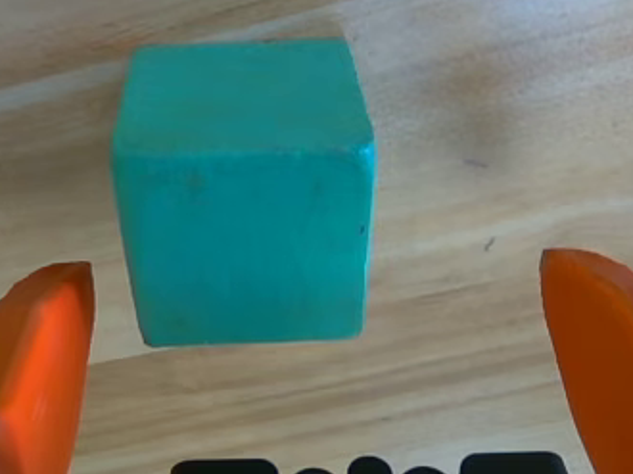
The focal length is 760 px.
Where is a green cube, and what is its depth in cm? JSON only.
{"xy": [242, 141], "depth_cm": 11.4}
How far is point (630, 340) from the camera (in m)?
0.11
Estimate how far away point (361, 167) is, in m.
0.11
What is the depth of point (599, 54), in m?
0.15
